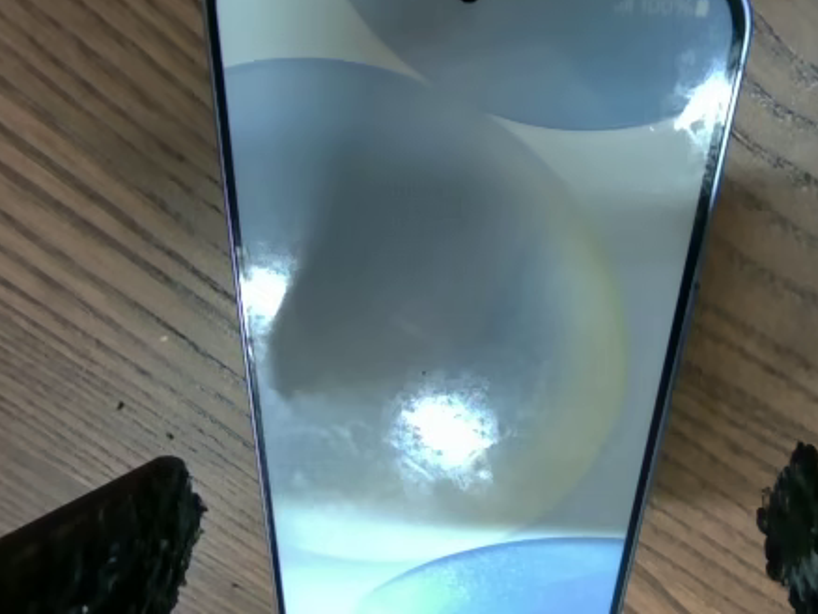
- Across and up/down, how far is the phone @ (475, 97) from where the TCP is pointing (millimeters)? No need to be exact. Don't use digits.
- left two millimetres / up fifty-seven millimetres
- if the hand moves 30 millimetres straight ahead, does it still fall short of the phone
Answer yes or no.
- no
